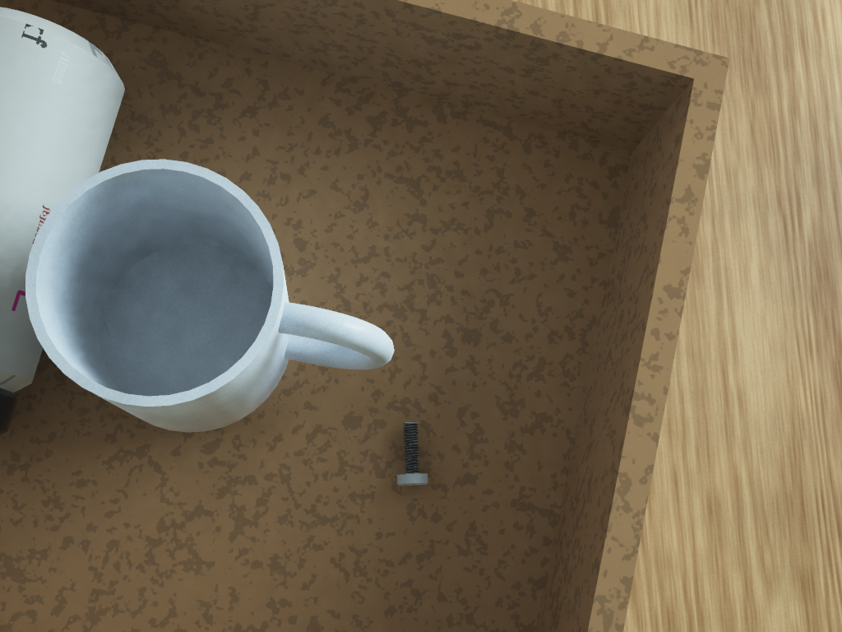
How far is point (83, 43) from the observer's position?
35.5cm

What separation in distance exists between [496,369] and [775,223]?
0.437 ft

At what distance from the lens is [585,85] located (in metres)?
0.375

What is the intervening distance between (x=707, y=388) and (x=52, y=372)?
0.825 ft

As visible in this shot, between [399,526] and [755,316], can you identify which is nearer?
[399,526]

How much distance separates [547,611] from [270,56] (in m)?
0.239

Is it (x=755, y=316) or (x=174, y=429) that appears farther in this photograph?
(x=755, y=316)

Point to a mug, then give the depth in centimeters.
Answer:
[177, 298], 39.0 centimeters

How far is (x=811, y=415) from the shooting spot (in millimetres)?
411

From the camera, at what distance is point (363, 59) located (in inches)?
15.66

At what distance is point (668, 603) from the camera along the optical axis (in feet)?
1.285

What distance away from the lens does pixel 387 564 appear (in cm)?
38.2

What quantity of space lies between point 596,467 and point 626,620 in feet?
0.245

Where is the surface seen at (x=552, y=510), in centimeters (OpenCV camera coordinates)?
(5.0, 7.3, 39.1)

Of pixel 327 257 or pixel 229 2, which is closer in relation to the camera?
pixel 229 2

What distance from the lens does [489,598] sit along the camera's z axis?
0.383 m

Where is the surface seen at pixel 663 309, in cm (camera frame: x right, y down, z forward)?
(7.8, -0.2, 33.5)

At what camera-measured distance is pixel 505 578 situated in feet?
1.263
